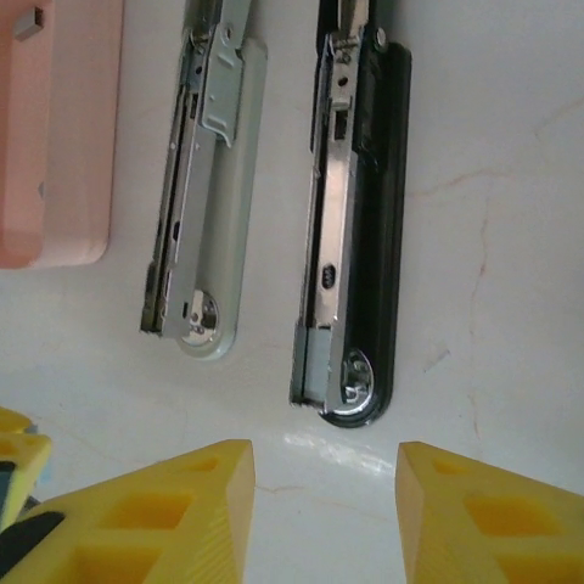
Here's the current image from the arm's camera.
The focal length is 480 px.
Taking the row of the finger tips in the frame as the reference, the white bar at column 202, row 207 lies above it.
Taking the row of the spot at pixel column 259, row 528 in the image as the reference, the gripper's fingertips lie above it.
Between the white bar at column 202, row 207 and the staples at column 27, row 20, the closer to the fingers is the white bar.
